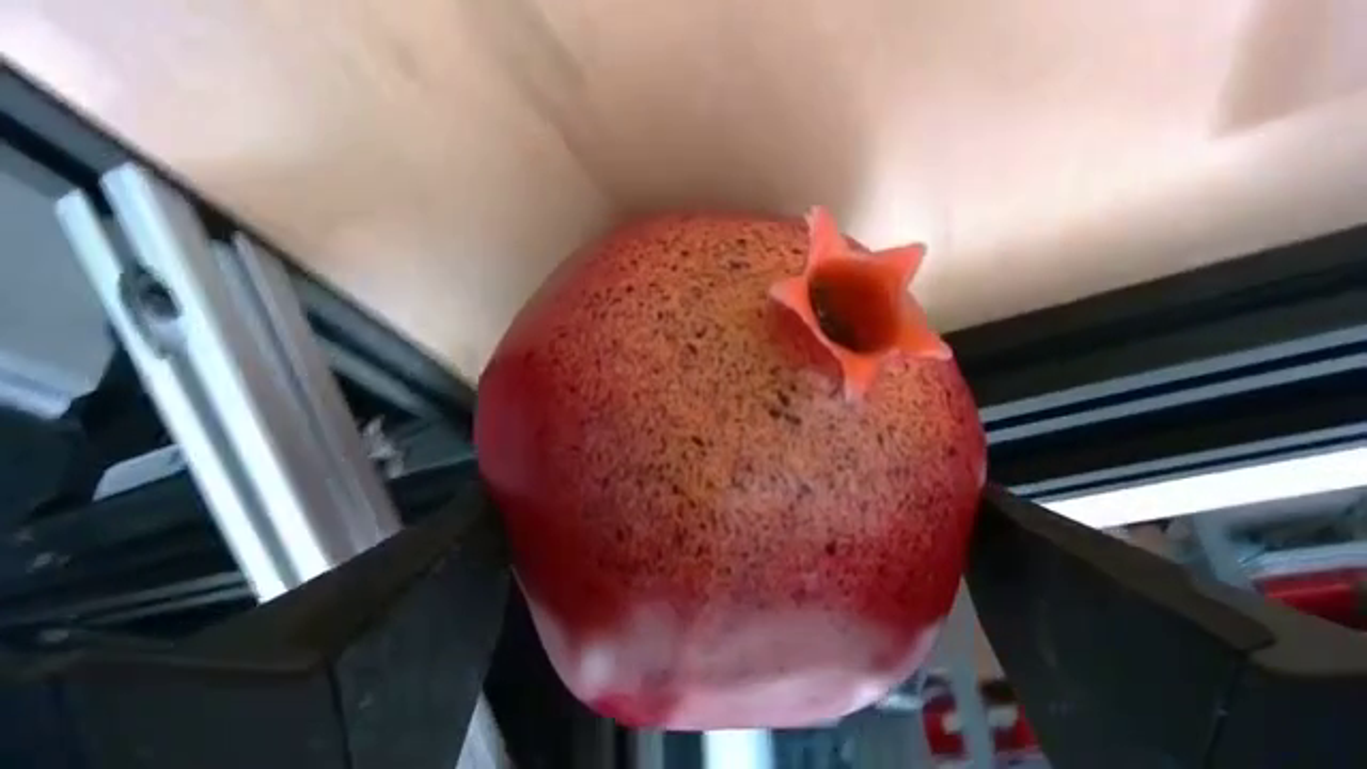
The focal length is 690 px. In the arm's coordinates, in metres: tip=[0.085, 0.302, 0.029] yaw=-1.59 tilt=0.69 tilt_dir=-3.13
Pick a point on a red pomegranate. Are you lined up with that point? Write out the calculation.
Red pomegranate: pixel (727, 447)
Spot straight below the gripper: (745, 506)
Error right in the picture: about -0.006 m
Error up in the picture: about 0.029 m
Picture right, in the arm's axes = (cos(yaw), sin(yaw)) = (cos(-1.59), sin(-1.59)) = (-0.019, -1.000)
Picture up, in the arm's axes = (-sin(yaw), cos(yaw)) = (1.000, -0.019)
Move = error right * picture right + error up * picture up = -0.006 * (-0.019, -1.000) + 0.029 * (1.000, -0.019) = (0.029, 0.005) m
Goal = tip + move = (0.085, 0.302) + (0.029, 0.005) = (0.114, 0.307) m
Distance to move = sqrt(0.029^2 + 0.005^2) = 0.029 m
Lined up (within 0.02 m)? 0.029 >= 0.02, so no
